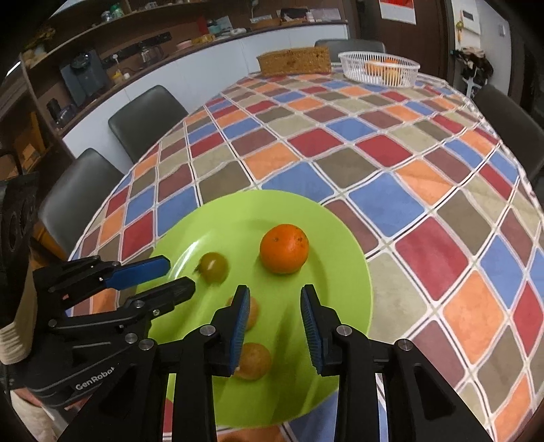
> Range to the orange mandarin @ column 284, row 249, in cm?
About 15.6 cm
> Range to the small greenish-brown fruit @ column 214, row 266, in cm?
About 17.9 cm
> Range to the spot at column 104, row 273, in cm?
About 11.8 cm
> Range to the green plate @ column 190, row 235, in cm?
About 21.4 cm
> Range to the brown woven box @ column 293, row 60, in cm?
About 53.4 cm
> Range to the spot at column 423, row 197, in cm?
About 19.4 cm
